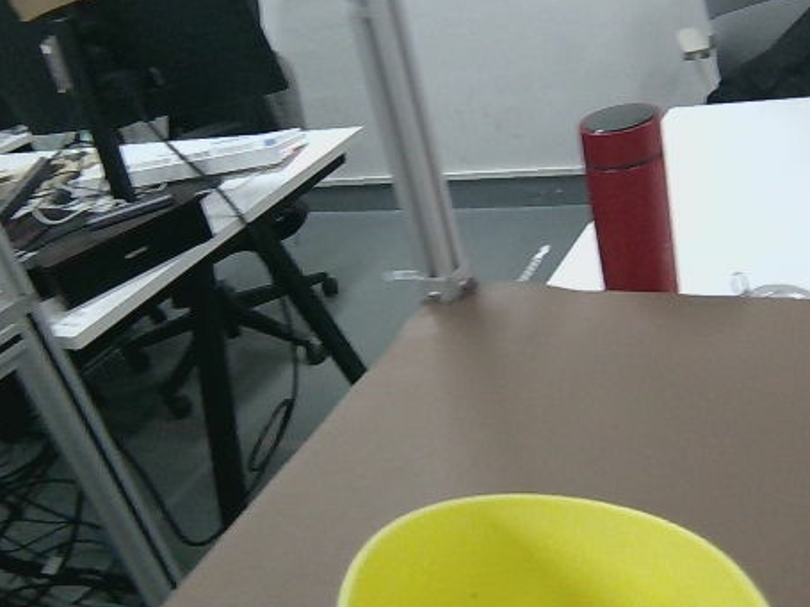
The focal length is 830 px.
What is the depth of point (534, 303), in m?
0.64
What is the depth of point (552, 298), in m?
0.64
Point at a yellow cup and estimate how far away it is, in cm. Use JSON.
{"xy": [490, 591], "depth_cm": 20.1}
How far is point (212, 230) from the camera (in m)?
1.18
